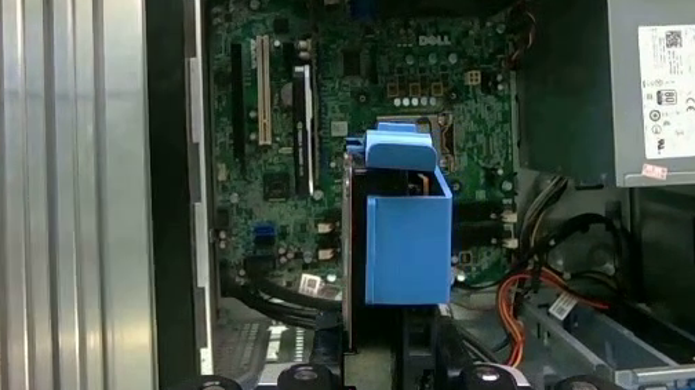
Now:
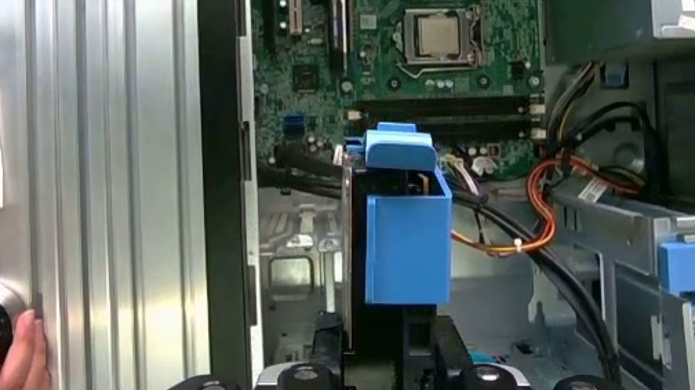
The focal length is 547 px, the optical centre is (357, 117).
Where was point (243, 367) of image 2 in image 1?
out of view
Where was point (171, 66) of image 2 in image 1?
[142, 172]
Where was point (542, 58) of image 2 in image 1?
[516, 161]
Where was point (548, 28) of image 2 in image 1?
[521, 129]
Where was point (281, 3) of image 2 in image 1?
[251, 112]
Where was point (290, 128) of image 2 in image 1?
[260, 238]
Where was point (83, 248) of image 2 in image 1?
[54, 356]
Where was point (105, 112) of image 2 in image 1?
[76, 218]
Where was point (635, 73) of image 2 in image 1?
hidden
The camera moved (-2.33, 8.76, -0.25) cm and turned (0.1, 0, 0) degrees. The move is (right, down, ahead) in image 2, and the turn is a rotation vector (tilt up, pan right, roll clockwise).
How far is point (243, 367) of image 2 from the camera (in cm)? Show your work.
Match in image 1: out of view, so can't triangulate
Depth ~ 27.7 cm
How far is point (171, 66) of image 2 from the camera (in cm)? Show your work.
Match in image 1: (142, 172)
Lens distortion: small
Corrected for the turn = (142, 172) rotated by (-0.1, 0, 0) degrees = (142, 173)
Parallax in y = 173 - 66 = 107 px
Pixels from centre = 173 - 117 = 56 px
Depth = (focal length * move down - pixels from centre * move ahead) / parallax = (547 * 8.76 - 56 * (-0.25)) / 107 = (4791.72 - (-14)) / 107 = 4805.72 / 107 = 44.9 cm
